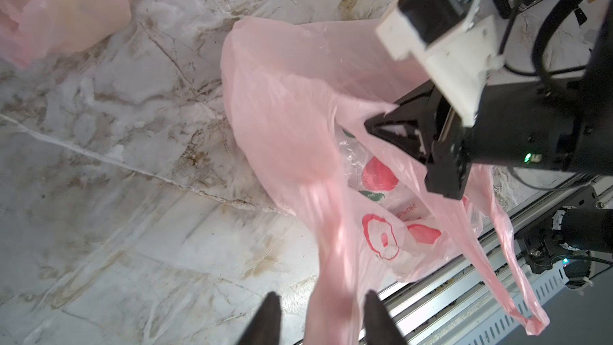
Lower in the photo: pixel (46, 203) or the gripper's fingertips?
the gripper's fingertips
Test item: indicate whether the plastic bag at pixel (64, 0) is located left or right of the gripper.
left
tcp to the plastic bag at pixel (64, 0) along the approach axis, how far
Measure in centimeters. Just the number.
18.0
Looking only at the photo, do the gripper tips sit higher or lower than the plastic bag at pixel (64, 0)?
lower
